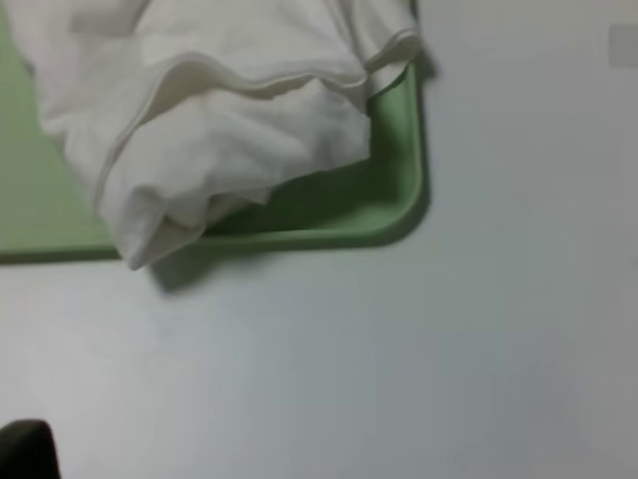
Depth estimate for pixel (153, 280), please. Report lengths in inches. 17.4 in
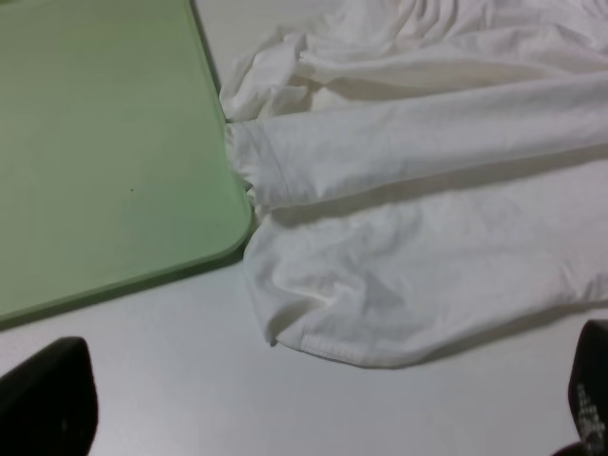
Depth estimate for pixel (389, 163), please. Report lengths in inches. 17.1 in
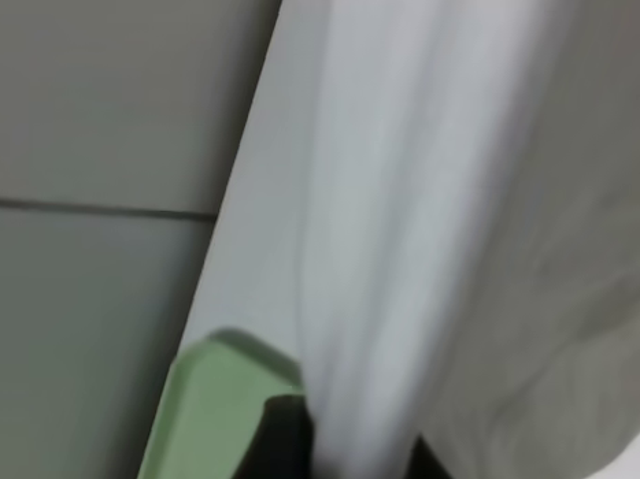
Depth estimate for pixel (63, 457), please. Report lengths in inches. 21.1 in
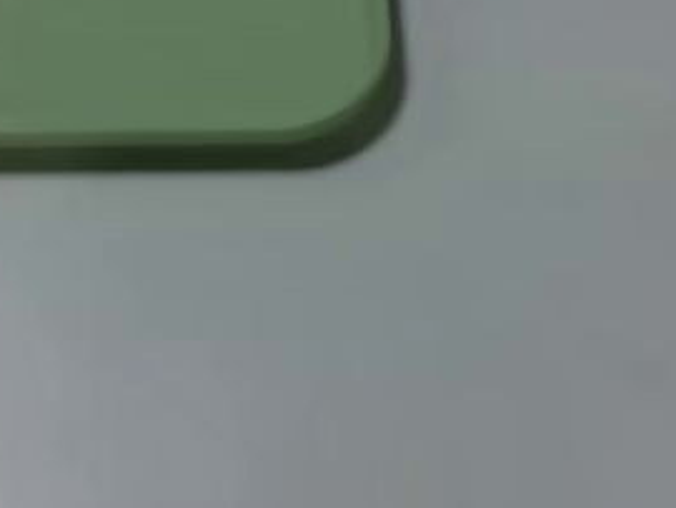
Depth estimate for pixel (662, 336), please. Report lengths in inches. 15.7 in
